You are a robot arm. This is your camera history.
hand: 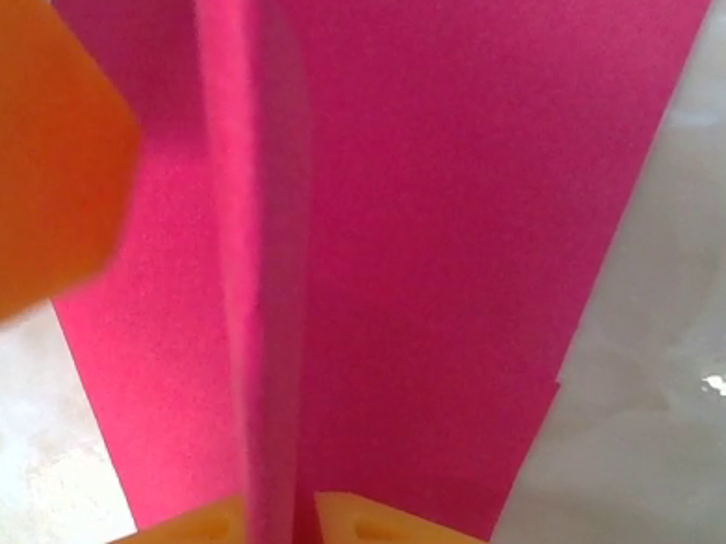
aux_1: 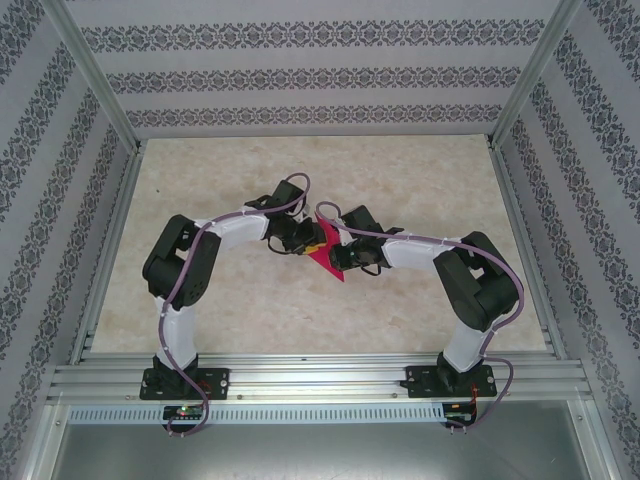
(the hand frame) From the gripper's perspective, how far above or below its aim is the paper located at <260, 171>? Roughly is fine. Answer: Up 4 cm
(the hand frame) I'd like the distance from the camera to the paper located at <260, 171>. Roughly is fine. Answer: 11 cm
